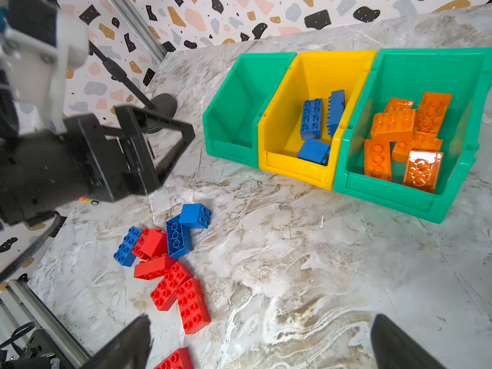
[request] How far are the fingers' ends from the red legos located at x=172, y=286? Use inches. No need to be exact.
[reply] 12 in
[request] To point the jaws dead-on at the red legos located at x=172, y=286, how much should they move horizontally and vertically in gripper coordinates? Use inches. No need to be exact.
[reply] 5 in to the left, 7 in down
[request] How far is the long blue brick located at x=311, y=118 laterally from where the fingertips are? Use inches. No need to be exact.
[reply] 3 in to the right
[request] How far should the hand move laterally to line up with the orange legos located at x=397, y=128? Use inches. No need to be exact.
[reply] 7 in to the right
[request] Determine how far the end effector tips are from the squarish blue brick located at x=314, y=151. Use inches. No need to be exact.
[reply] 11 in
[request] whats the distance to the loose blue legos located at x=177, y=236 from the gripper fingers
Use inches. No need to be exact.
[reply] 13 in
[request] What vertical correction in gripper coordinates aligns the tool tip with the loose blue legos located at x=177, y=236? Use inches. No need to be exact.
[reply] 6 in down
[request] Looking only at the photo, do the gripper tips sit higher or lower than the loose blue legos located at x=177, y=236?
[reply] lower
